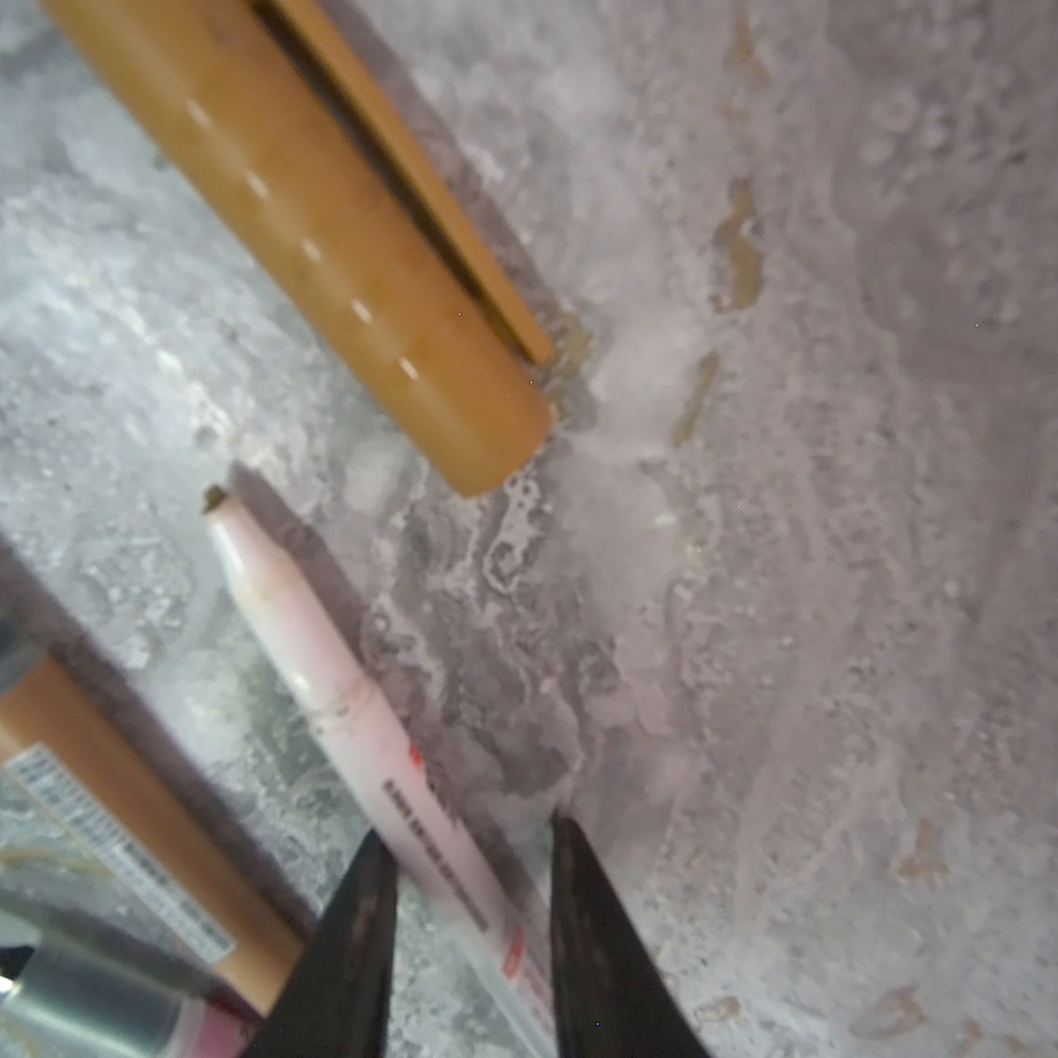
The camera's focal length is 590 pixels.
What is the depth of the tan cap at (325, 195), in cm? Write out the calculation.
Physical size ≈ 1.7 cm
Edge pixels: (255, 256), (407, 126)
Size in the image = √((407 - 255)² + (256 - 126)²) = 200 px
Distance from the camera = focal length · physical size / size in the image = 590 · 1.7 / 200 = 5.0 cm
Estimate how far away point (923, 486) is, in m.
0.073
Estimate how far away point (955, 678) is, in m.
0.084
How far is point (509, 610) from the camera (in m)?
0.079
